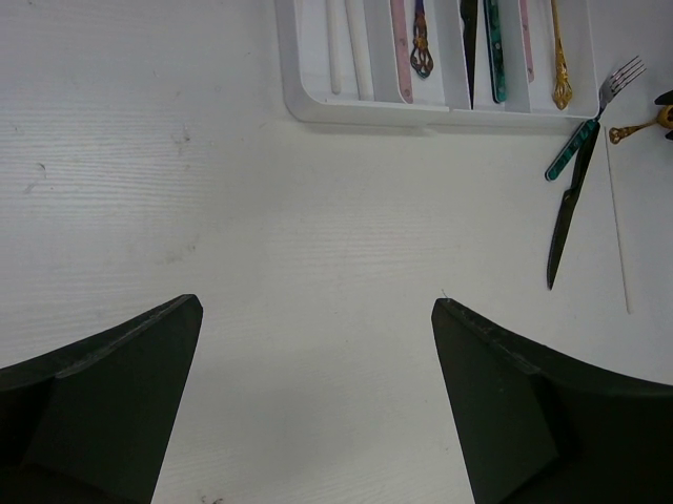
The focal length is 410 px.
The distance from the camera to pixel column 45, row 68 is 272 millimetres.
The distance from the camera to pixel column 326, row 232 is 349 millimetres.
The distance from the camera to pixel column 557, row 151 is 465 millimetres.
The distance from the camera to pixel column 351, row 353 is 354 millimetres.
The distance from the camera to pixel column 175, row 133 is 303 millimetres.
